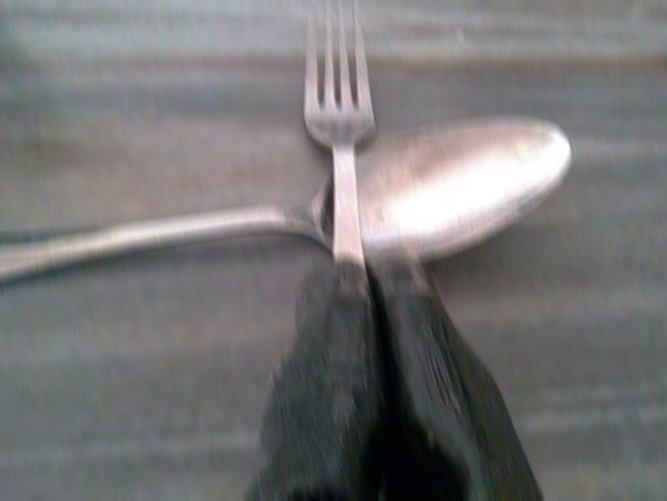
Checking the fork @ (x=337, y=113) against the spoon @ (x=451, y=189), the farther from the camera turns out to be the fork.
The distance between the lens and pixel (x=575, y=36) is 17cm.
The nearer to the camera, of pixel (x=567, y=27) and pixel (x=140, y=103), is pixel (x=140, y=103).
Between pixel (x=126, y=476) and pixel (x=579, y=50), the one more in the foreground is pixel (x=126, y=476).
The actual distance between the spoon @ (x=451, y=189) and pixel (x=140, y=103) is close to 10cm.
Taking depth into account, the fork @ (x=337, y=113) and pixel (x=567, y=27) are 10cm apart.
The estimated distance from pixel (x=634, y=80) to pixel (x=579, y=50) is 2cm.
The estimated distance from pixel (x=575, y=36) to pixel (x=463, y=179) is 9cm.
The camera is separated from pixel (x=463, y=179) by 14cm.
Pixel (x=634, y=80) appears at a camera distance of 16cm.
